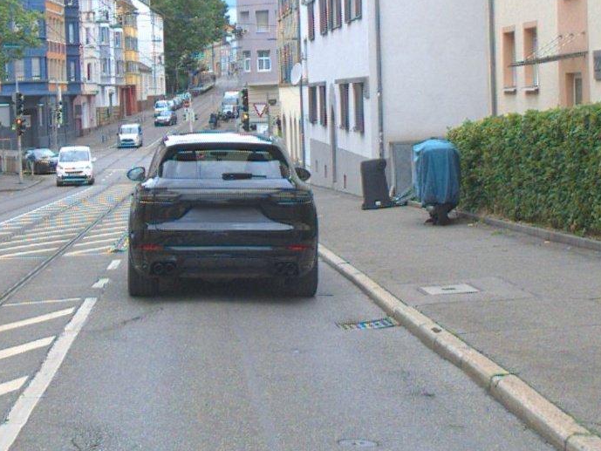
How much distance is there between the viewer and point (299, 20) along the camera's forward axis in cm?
5676

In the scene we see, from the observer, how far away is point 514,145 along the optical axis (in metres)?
21.4

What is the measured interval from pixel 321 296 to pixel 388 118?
21364 millimetres

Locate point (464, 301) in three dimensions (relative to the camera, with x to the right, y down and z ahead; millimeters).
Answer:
(1491, 654, 12980)

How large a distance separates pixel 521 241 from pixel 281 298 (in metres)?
5.54

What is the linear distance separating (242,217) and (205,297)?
112 centimetres

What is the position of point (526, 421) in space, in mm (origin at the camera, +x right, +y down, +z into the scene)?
(1248, 1031, 7912)

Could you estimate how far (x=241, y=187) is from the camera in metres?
13.6

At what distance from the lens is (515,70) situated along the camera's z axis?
33.7m

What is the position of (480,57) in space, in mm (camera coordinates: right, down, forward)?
(4515, -4046, 35509)

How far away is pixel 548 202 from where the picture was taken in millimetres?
19715

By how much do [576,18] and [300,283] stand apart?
15066mm

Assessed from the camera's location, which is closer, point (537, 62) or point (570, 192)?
point (570, 192)

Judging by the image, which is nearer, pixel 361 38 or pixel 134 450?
pixel 134 450

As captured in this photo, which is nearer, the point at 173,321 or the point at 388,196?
the point at 173,321

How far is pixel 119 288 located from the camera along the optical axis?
15.4 meters

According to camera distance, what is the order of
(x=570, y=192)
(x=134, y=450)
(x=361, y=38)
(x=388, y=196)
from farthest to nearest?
(x=361, y=38) > (x=388, y=196) > (x=570, y=192) > (x=134, y=450)

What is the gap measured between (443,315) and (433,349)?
1.26m

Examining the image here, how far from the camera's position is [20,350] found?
10968mm

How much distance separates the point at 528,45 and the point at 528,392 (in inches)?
951

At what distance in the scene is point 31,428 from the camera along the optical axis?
7774mm

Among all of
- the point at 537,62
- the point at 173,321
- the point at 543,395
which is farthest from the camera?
the point at 537,62

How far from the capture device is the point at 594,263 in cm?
1531
